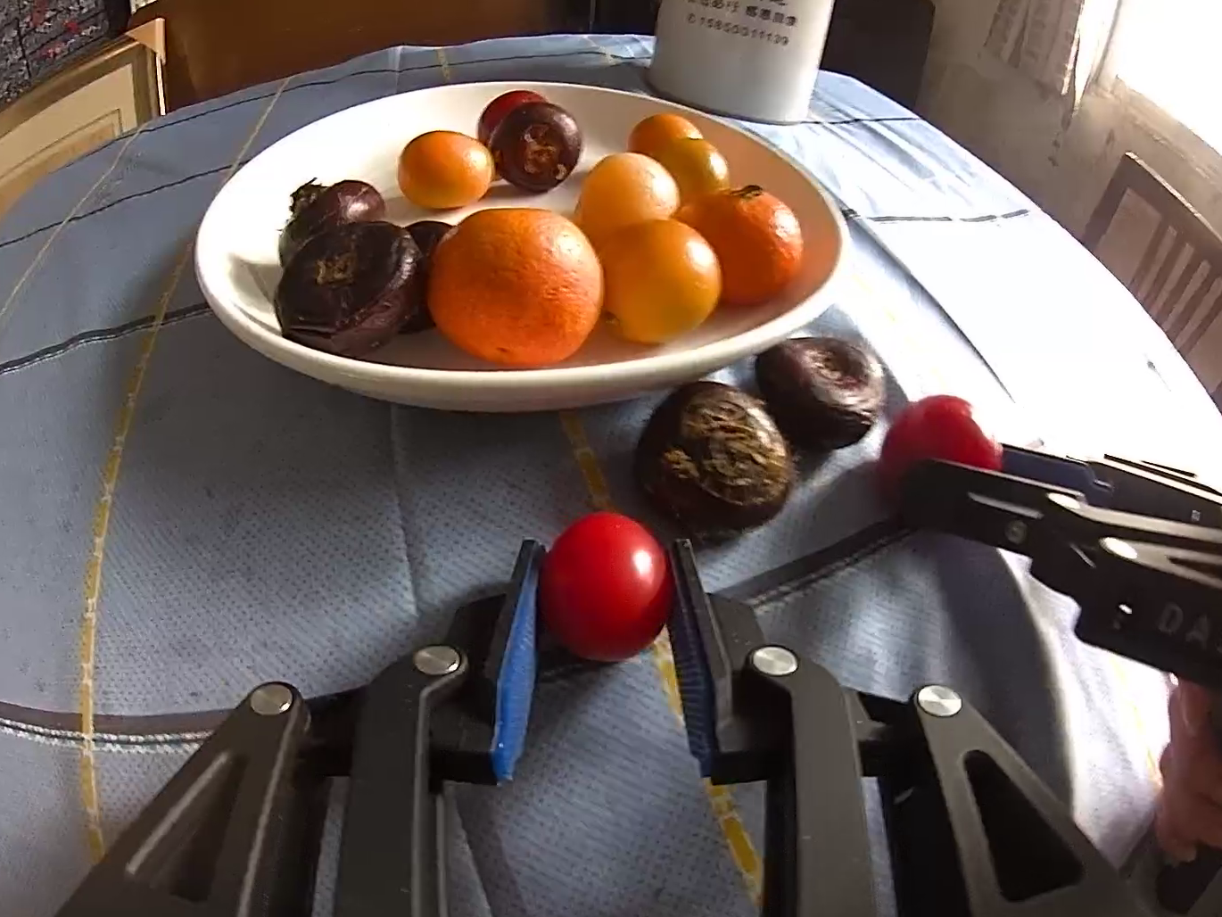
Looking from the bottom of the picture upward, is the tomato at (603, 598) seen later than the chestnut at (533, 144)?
no
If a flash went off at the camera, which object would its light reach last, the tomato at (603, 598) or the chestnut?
the chestnut
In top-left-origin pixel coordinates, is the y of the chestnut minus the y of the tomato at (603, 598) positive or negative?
negative
